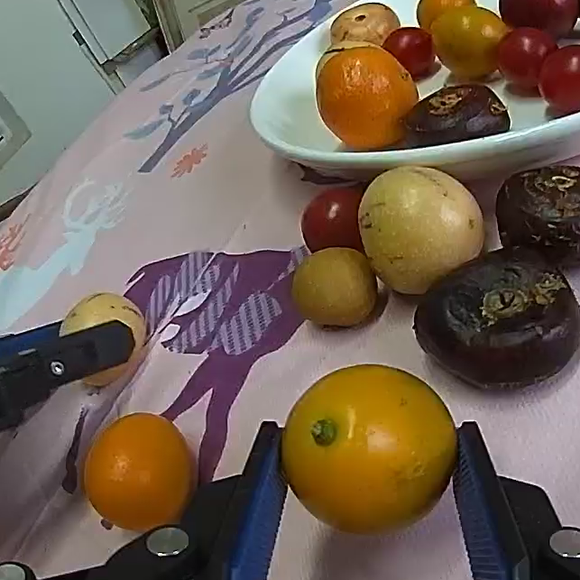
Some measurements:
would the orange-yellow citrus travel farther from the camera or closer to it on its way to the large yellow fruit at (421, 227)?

farther

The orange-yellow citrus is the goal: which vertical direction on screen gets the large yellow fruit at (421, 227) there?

down

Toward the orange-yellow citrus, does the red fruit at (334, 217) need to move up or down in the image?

down

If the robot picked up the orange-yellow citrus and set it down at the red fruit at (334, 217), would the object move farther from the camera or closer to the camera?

farther

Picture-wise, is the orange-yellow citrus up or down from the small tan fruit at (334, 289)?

down

